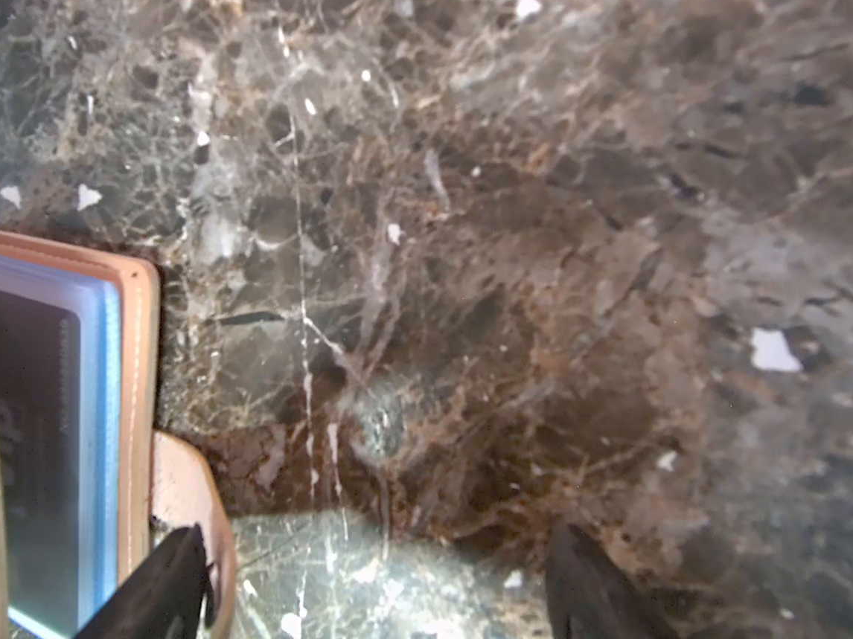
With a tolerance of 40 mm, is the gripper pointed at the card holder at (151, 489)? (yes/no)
No
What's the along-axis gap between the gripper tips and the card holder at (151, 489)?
Close to 2.9 cm.
